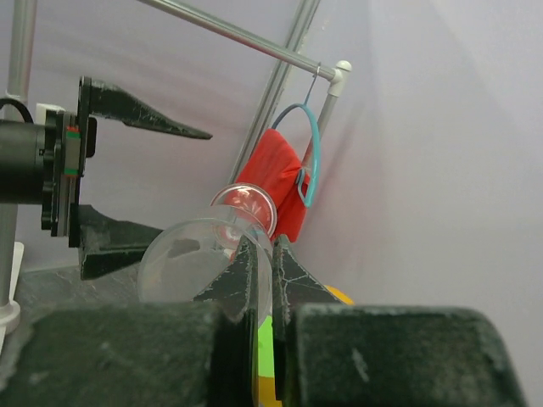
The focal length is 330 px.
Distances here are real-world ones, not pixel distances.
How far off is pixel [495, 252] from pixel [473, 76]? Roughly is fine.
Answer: 0.29 metres
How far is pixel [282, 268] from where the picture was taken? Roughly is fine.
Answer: 0.10 metres
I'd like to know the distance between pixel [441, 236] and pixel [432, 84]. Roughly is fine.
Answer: 0.27 metres
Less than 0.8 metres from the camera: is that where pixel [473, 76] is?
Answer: Yes
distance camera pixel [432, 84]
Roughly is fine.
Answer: 0.59 metres
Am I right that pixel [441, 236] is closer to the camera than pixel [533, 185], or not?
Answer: No
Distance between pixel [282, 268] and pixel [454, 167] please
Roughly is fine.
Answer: 0.57 metres
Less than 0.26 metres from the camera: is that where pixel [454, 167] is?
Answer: No
